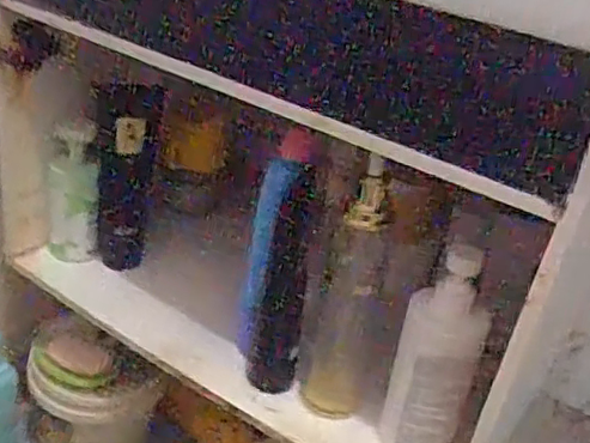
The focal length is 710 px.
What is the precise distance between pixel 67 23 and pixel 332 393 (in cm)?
41.0

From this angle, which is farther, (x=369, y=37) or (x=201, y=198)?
(x=201, y=198)

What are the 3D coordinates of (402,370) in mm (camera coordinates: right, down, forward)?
(92, 128, 612)

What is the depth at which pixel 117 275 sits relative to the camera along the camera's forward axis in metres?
0.837

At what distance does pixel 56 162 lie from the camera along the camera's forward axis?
2.559 ft

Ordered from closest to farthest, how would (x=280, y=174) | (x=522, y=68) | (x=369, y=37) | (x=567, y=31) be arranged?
(x=522, y=68) → (x=369, y=37) → (x=280, y=174) → (x=567, y=31)

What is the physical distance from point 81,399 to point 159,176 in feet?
0.944

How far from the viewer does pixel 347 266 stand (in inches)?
24.96

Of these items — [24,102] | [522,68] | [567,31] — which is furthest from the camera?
[567,31]

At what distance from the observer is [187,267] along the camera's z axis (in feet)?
2.842

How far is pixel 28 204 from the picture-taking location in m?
0.782

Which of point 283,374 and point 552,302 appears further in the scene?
point 552,302

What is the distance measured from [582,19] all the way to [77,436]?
74.7 cm

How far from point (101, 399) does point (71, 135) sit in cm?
31.9

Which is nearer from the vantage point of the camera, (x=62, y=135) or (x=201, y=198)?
(x=62, y=135)

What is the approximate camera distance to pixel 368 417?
0.664 meters

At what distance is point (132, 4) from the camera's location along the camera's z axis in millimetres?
606

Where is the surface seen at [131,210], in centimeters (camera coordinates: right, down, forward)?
(-19.2, -1.3, 82.6)

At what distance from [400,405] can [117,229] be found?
392mm

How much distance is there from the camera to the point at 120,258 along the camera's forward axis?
0.834 meters

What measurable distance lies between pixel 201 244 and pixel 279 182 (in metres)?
0.260

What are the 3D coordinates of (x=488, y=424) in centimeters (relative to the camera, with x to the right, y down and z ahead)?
(13.9, 14.5, 51.3)

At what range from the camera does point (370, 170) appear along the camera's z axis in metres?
0.587
